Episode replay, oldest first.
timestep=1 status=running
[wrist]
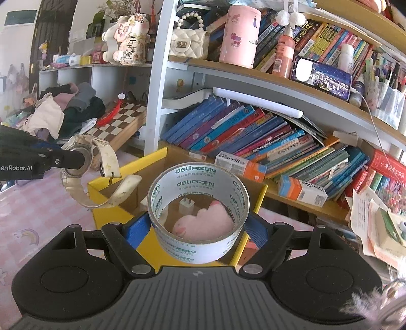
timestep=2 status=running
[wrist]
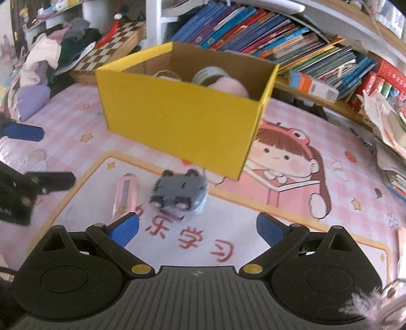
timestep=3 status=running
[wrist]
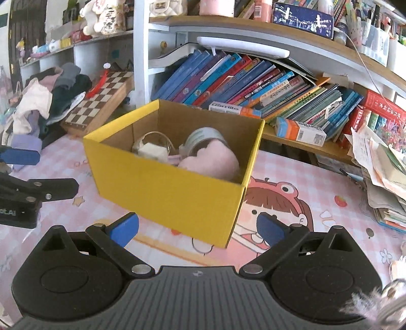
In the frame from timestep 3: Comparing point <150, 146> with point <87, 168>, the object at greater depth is point <87, 168>.
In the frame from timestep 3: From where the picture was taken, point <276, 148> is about 0.510 meters away.
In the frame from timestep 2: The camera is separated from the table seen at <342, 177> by 0.269 meters.
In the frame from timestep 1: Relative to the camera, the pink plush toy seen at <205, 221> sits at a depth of 0.307 meters.
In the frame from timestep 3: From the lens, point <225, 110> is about 0.491 meters away.
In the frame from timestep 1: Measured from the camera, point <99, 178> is 0.273 meters away.
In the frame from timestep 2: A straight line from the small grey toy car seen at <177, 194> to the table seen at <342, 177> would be 0.297 meters long.
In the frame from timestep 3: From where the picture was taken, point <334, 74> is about 0.420 meters away.
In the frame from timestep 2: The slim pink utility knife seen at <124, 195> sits 0.206 meters from the camera.
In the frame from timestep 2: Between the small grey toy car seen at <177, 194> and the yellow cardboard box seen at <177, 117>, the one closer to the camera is the small grey toy car.
